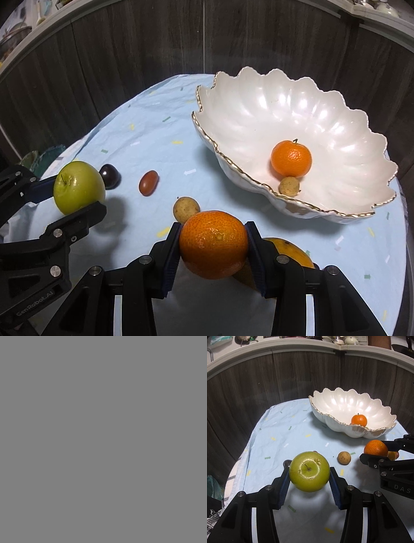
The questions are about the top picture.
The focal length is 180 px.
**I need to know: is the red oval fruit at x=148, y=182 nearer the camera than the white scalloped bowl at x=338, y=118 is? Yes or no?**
Yes.

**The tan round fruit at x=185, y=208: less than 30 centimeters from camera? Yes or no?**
Yes.

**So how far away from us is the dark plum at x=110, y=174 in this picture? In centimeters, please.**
18.5 centimeters.

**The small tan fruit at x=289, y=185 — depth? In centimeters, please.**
16.3 centimeters.

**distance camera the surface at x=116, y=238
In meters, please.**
0.153 meters.

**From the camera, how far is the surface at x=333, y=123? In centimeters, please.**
24.3 centimeters.

